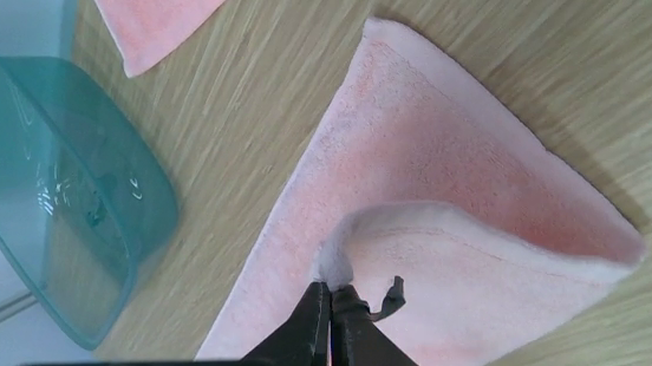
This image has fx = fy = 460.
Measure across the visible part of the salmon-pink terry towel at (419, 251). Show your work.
Actual span ≈ 19.6 cm
Opposite edges: (287, 184), (560, 324)
Span in pixels = √((560 - 287)² + (324 - 184)²) = 307 px
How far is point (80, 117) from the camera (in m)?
0.37
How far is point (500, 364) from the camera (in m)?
0.29
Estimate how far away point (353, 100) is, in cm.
26.5
